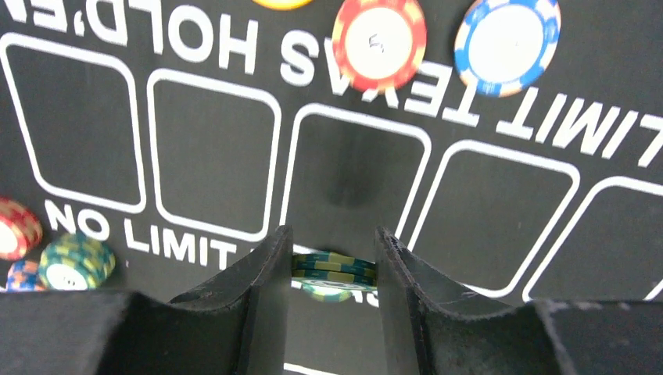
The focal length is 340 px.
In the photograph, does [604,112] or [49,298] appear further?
[604,112]

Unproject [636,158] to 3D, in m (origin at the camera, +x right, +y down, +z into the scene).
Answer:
(0.146, -0.016, 0.164)

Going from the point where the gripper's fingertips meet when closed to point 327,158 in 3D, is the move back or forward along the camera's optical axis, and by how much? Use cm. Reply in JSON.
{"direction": "forward", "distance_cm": 3.5}

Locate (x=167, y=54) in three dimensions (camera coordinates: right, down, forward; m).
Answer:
(-0.083, -0.068, 0.165)

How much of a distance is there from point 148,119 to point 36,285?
16.4cm

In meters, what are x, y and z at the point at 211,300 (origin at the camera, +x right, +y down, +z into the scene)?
(-0.026, 0.023, 0.071)

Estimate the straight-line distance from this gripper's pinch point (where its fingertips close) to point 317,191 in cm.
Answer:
5.3

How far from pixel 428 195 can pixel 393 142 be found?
0.037 metres

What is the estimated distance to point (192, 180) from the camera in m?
0.200

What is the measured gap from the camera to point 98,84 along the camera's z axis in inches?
6.96

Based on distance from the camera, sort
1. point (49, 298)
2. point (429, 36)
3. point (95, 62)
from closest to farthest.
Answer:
point (49, 298) → point (429, 36) → point (95, 62)

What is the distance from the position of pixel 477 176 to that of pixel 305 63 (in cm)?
10.4

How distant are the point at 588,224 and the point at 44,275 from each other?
0.341m

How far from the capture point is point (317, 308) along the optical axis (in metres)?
0.242

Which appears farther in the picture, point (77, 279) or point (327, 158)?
point (77, 279)

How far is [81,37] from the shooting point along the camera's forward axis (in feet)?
0.543

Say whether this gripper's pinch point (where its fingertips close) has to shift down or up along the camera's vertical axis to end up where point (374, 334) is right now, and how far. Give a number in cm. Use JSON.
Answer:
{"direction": "down", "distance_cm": 7.9}

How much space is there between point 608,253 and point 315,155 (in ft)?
0.579

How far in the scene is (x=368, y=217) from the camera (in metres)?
0.198

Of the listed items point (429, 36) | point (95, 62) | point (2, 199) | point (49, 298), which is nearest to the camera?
point (49, 298)

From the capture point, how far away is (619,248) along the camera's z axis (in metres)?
0.190

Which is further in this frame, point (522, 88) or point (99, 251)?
point (99, 251)

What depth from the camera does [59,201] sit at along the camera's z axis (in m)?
0.220

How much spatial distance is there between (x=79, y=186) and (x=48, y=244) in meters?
0.051

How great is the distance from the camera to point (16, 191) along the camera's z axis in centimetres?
22.0

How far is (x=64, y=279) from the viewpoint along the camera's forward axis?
0.746 ft

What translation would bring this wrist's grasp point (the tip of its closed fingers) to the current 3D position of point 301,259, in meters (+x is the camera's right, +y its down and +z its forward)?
(-0.013, 0.002, -0.006)
